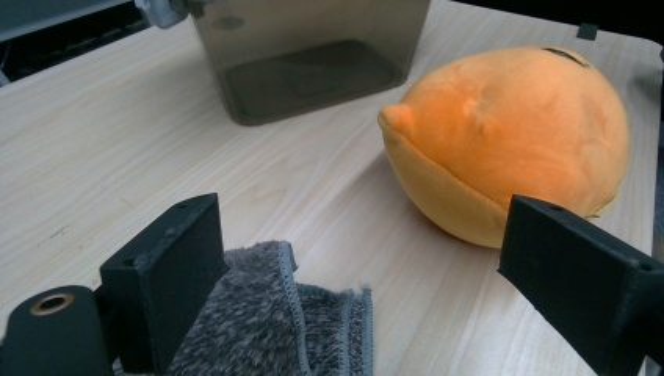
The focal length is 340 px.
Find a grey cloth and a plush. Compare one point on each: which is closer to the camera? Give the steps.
Grey cloth: pixel (277, 326), depth ≈ 14.0 cm
Plush: pixel (506, 127), depth ≈ 16.5 cm
Compare the depths: 14.0 < 16.5
Closer to the camera: grey cloth
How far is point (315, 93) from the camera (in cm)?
32.2
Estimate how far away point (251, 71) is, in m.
0.287
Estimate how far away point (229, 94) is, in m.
0.297
